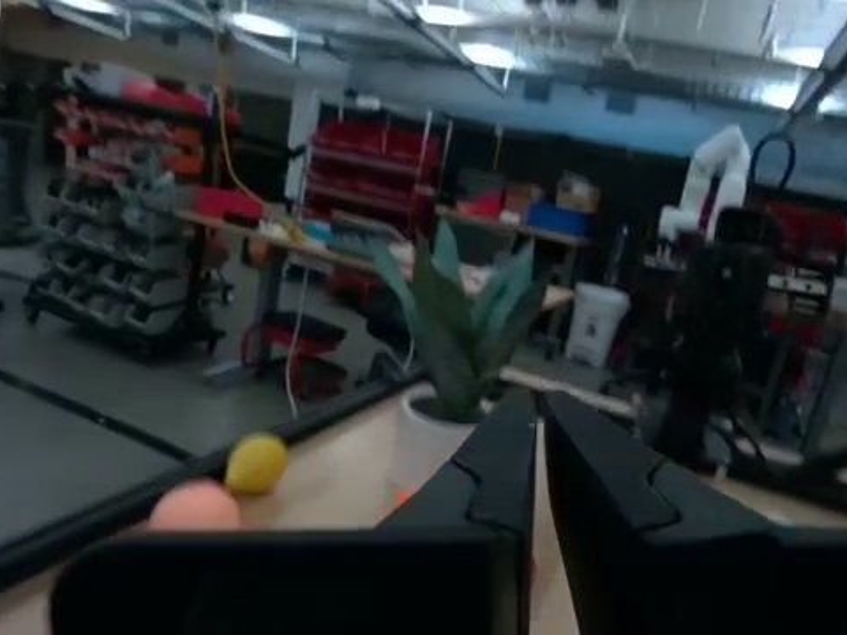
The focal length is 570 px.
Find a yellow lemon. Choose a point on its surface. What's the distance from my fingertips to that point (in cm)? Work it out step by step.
Where the fingertips would meet: at (542, 423), depth ≈ 11.0 cm
Yellow lemon: at (260, 457), depth ≈ 46.3 cm
Forward = object depth − fingertip depth = 46.3 − 11.0 = 35.3 cm
Right of the fingertips ≈ -19.6 cm
Down from the fingertips ≈ 9.0 cm
Distance = √(forward² + right² + down²) = √(35.3² + (-19.6)² + 9.0²) = 41.4 cm
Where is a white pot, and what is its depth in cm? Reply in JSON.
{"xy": [427, 438], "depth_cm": 50.2}
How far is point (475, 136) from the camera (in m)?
4.947
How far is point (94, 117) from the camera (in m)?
2.951
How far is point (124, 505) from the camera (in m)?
0.394
